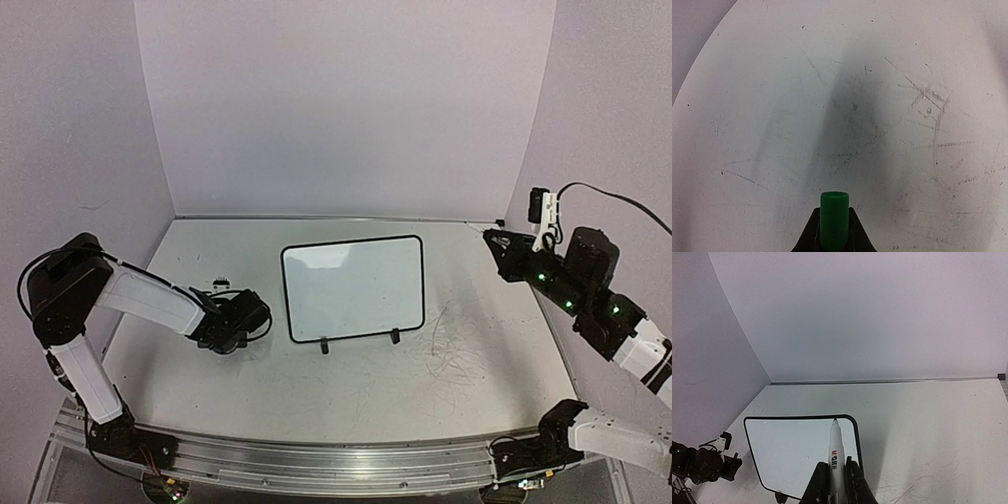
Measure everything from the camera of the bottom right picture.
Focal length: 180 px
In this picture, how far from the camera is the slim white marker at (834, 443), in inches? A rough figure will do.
about 4 inches
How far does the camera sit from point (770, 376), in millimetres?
about 1035 millimetres
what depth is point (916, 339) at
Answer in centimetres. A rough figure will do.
about 54 centimetres
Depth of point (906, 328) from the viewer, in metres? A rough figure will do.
about 0.53 metres
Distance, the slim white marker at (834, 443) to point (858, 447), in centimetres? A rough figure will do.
about 20 centimetres
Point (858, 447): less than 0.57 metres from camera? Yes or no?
yes
